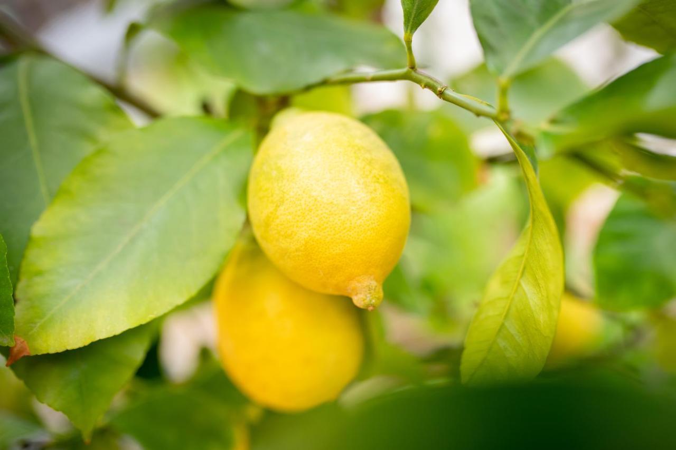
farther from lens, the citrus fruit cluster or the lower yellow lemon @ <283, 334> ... the lower yellow lemon
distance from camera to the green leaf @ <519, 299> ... 11.8 in
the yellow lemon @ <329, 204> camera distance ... 11.8 in
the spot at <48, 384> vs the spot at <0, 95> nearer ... the spot at <48, 384>
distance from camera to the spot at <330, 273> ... 12.0 in
